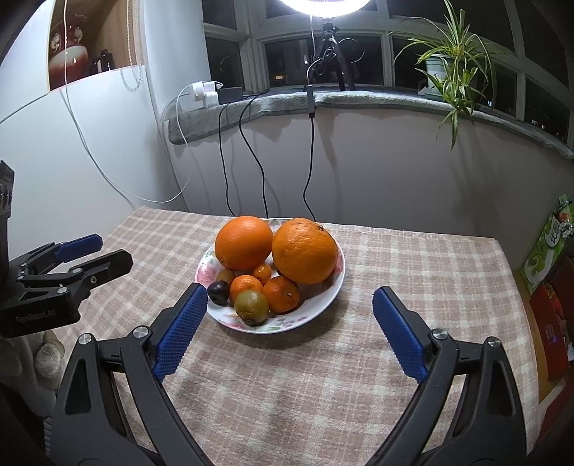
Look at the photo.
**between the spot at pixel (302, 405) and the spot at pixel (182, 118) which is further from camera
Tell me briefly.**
the spot at pixel (182, 118)

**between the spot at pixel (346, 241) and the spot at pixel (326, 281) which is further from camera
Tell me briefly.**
the spot at pixel (346, 241)

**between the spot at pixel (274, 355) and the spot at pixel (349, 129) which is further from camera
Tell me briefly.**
the spot at pixel (349, 129)

